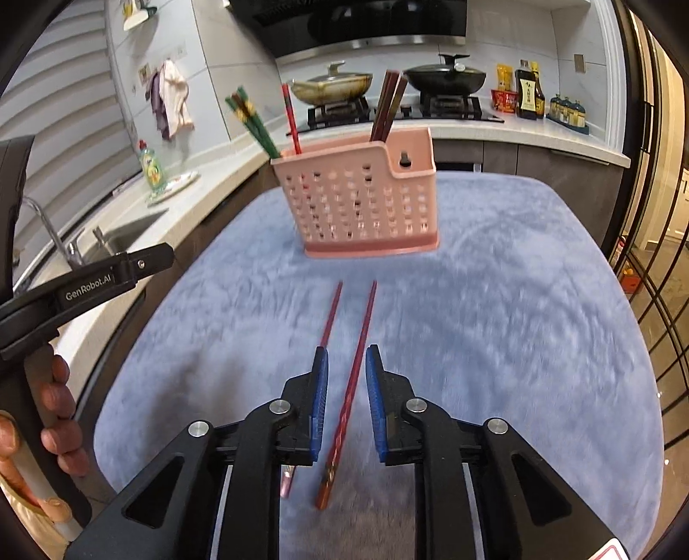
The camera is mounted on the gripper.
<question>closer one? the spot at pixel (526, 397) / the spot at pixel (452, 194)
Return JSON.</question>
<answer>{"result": "spot at pixel (526, 397)"}</answer>
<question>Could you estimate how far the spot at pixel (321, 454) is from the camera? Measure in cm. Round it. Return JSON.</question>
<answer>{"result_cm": 18}</answer>
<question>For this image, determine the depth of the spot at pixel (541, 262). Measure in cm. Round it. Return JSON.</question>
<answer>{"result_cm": 27}</answer>
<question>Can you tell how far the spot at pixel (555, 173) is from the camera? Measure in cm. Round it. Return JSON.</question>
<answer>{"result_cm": 62}</answer>
